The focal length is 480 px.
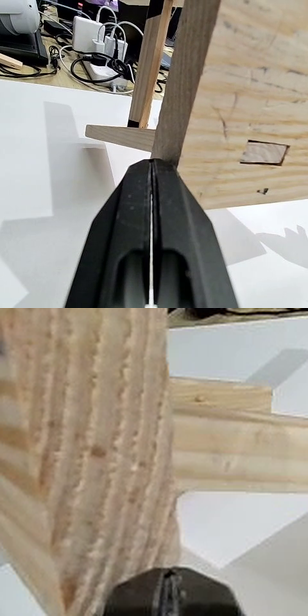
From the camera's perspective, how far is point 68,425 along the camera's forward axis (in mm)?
93

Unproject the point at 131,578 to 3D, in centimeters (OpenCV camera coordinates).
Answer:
(-0.5, 2.3, 9.5)

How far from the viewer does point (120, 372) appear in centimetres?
9.6

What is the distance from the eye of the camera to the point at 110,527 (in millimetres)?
100

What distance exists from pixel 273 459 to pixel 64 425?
7.4 cm

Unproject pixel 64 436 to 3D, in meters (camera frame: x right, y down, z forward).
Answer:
(-0.017, -0.004, 0.093)

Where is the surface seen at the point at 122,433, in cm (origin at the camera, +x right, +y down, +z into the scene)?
(-0.6, -0.5, 9.8)

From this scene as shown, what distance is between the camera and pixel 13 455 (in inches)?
3.96

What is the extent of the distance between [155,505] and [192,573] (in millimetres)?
18

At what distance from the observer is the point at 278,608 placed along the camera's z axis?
0.727ft

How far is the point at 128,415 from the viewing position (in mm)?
98

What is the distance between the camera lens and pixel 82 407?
9.4 cm

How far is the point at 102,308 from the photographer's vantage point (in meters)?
0.093

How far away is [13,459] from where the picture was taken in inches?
3.97
